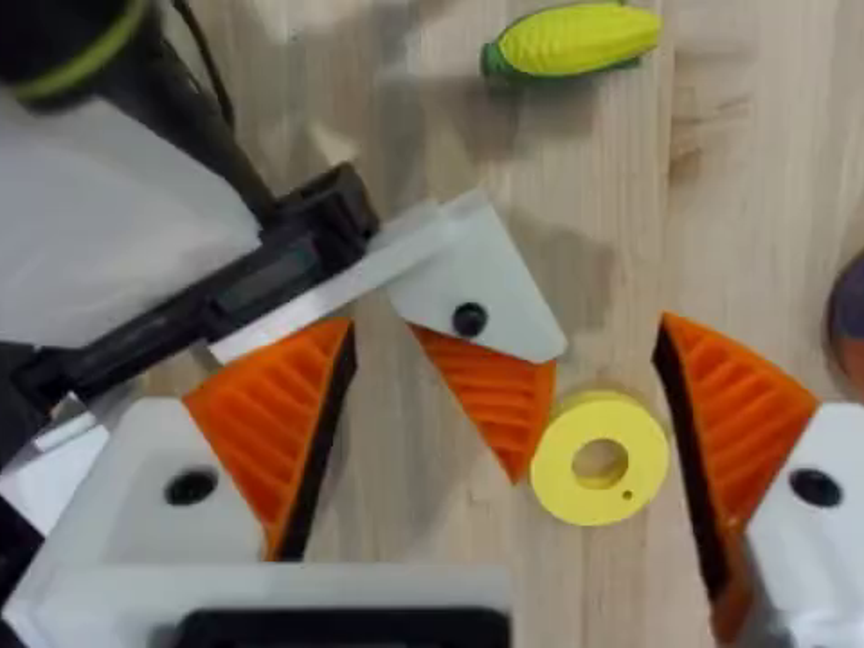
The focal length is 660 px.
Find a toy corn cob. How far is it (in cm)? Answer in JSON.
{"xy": [575, 38], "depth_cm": 32.1}
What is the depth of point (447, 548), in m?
0.435
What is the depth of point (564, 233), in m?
0.381
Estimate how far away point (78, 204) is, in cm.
12.4
